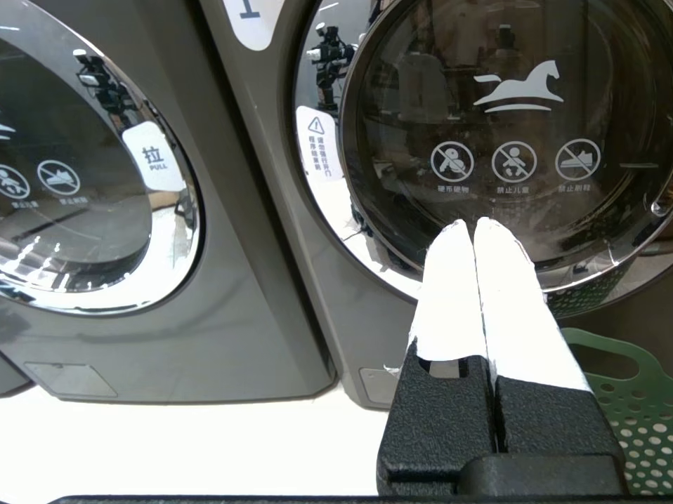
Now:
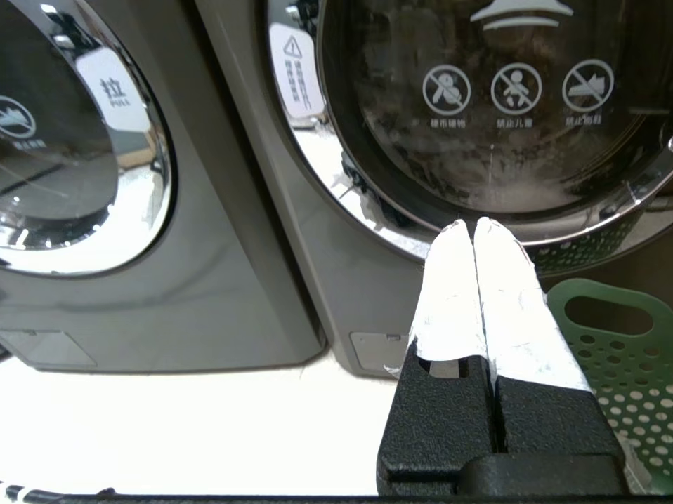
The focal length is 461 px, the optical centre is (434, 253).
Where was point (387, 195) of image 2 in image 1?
[392, 245]
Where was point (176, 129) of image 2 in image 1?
[206, 185]
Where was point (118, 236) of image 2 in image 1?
[149, 278]
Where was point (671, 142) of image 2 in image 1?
[654, 207]
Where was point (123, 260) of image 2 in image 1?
[154, 300]
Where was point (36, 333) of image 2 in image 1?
[62, 366]
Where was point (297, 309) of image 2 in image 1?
[309, 344]
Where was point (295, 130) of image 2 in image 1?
[313, 188]
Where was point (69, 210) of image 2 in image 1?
[106, 255]
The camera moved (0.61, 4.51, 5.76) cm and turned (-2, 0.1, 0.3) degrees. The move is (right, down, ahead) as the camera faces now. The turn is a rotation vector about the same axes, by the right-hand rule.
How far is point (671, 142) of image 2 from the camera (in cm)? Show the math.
Same point in image 1: (654, 207)
Lens distortion: small
Corrected for the turn = (654, 207) rotated by (2, -0.1, -0.3) degrees = (654, 190)
Disparity in y = 190 − 142 = 48 px
Pixels from centre = 190 − 253 = -63 px
Depth = (focal length × move down − pixels from centre × move ahead) / disparity = (461 × 4.51 − (-63) × 5.76) / 48 = (2079.11 − (-362.88)) / 48 = 2441.99 / 48 = 50.9 cm
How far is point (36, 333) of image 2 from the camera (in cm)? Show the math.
Same point in image 1: (62, 366)
Lens distortion: small
Corrected for the turn = (62, 366) rotated by (2, -0.1, -0.3) degrees = (64, 351)
Disparity in x = 64 − 36 = 28 px
Pixels from centre = 64 − 434 = -370 px
Depth = (focal length × move right − pixels from centre × move ahead) / disparity = (461 × 0.61 − (-370) × 5.76) / 28 = (281.21 − (-2131.2)) / 28 = 2412.41 / 28 = 86.2 cm
